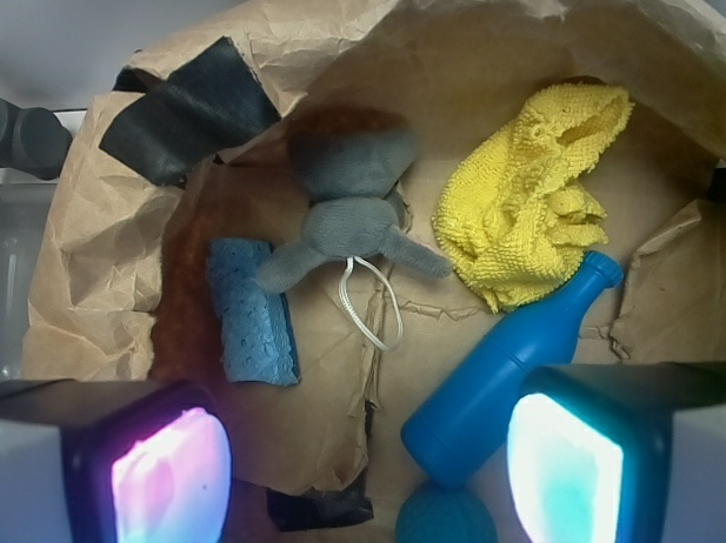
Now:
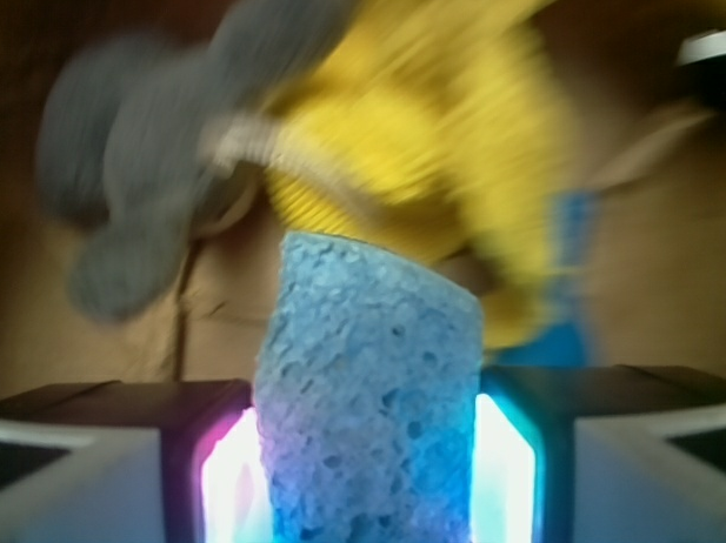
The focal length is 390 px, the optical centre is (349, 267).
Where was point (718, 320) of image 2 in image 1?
[720, 323]
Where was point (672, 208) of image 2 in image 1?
[697, 246]
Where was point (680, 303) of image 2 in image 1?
[694, 310]
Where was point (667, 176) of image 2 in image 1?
[697, 224]
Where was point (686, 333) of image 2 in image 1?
[696, 329]
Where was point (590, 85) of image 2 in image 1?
[650, 156]
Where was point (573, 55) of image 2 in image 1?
[641, 135]
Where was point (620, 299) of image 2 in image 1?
[653, 304]
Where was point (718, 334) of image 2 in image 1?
[719, 332]
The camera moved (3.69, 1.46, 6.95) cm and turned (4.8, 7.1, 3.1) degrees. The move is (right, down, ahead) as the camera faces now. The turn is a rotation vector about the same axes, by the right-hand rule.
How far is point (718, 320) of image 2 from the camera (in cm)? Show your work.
Same point in image 1: (720, 323)
Lens distortion: too large to triangulate
Estimated depth ≈ 10.6 cm
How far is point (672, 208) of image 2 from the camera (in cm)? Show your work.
Same point in image 1: (697, 246)
Lens distortion: too large to triangulate
Estimated depth ≈ 11.0 cm
